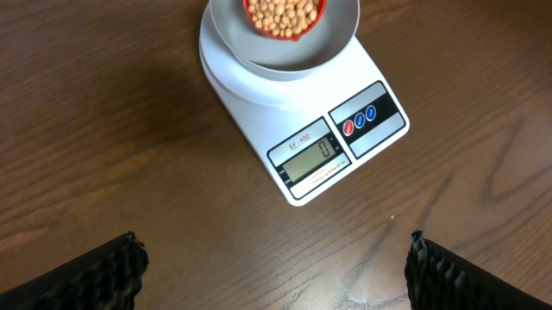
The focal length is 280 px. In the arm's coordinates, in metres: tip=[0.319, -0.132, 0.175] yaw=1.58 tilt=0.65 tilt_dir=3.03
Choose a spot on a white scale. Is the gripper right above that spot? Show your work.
White scale: at (335, 141)
Going straight down, the gripper lands at: (258, 224)
Gap right in the image ≈ 0.073 m
Gap up in the image ≈ 0.080 m
Image right, in the arm's axes = (cos(yaw), sin(yaw)) = (cos(1.58), sin(1.58)) = (-0.009, 1.000)
Image up, in the arm's axes = (-sin(yaw), cos(yaw)) = (-1.000, -0.009)
Move = gap right × image right + gap up × image up = 0.073 × (-0.009, 1.000) + 0.080 × (-1.000, -0.009) = (-0.081, 0.072) m
Target = tip + move = (0.319, -0.132) + (-0.081, 0.072) = (0.238, -0.060) m
Length of the move = √((-0.081)² + 0.072²) = 0.108 m
Lined up (within 0.02 m)? 0.108 ≥ 0.02, so no
